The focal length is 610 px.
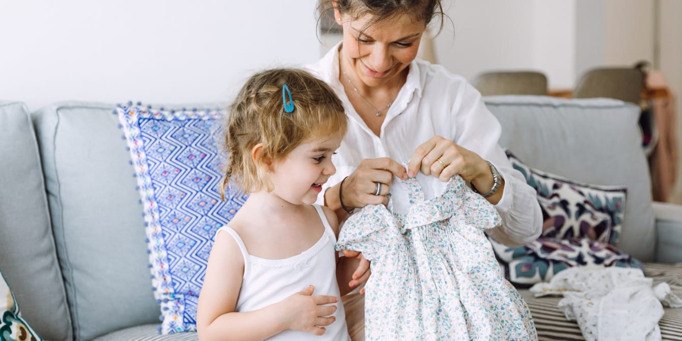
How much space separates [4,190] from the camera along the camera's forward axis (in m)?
1.36

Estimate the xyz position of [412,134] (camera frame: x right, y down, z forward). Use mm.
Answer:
(166, -83, 1407)

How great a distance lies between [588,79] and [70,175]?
3.01 metres

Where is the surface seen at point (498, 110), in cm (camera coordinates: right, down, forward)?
(52, -20, 202)

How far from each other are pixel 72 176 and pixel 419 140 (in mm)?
834

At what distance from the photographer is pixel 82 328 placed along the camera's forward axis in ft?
4.79

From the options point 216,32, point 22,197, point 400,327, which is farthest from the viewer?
point 216,32

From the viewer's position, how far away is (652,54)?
5.67m

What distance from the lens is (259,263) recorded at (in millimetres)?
1064

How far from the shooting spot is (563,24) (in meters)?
5.18

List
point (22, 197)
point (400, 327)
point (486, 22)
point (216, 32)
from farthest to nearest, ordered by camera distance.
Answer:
point (486, 22) > point (216, 32) > point (22, 197) > point (400, 327)

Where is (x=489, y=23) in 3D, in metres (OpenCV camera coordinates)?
(1.29, -1.28, 5.27)

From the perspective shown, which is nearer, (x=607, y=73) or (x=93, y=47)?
(x=93, y=47)

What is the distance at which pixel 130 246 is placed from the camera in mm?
1479

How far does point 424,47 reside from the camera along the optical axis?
4.33 metres

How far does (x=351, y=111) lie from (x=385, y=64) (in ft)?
0.51

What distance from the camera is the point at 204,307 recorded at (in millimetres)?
1040

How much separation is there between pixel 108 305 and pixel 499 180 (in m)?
0.96

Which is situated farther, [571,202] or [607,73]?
[607,73]

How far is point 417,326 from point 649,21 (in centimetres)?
558

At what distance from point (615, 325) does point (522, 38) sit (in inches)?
179

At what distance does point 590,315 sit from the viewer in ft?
4.52

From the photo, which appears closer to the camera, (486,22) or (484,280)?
(484,280)
